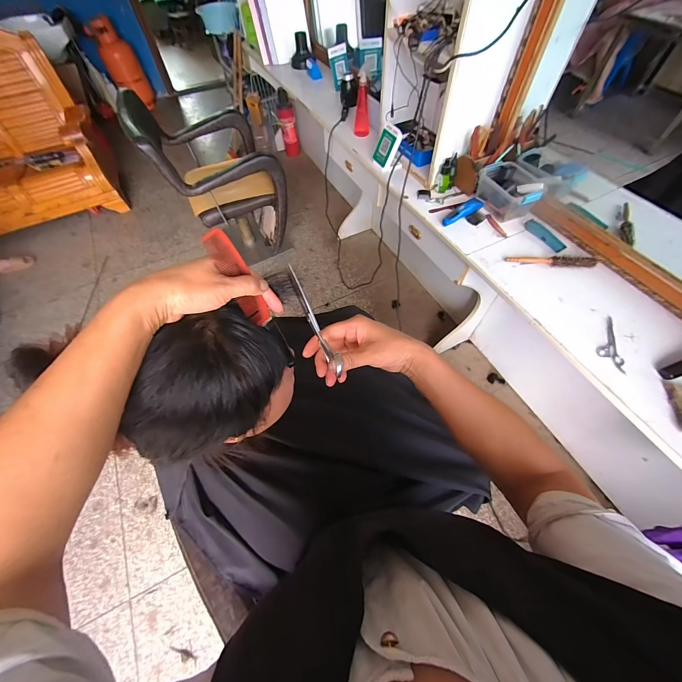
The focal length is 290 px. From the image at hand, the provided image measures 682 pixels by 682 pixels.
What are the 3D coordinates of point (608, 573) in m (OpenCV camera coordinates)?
(0.191, 0.165, 0.210)

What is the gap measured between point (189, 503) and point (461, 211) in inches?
43.57

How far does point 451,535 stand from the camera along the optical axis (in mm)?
288

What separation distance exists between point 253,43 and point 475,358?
8.167ft

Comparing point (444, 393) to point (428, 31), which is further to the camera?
point (428, 31)

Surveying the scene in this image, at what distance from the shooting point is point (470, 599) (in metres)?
0.21

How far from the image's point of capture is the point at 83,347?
0.22 meters

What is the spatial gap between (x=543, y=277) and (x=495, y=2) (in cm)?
69.5

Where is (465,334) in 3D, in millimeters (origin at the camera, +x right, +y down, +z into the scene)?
(665, -35, 1577)

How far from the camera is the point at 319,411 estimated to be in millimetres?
524

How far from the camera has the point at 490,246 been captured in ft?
3.13

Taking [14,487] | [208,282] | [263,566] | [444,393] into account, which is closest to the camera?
[14,487]

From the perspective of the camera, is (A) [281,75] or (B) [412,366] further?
(A) [281,75]

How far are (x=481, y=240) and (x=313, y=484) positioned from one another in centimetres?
90.5

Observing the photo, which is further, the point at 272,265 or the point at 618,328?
the point at 272,265

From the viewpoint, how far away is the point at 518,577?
227mm

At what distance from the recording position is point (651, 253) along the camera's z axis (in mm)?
942

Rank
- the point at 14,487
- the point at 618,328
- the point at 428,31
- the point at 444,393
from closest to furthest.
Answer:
the point at 14,487 < the point at 444,393 < the point at 618,328 < the point at 428,31

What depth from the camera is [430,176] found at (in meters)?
1.09

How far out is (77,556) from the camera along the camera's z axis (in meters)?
1.18

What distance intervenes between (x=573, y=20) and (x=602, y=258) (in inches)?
28.66

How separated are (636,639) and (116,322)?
1.285ft

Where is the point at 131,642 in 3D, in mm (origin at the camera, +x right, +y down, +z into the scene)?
(-738, 1058, 1036)
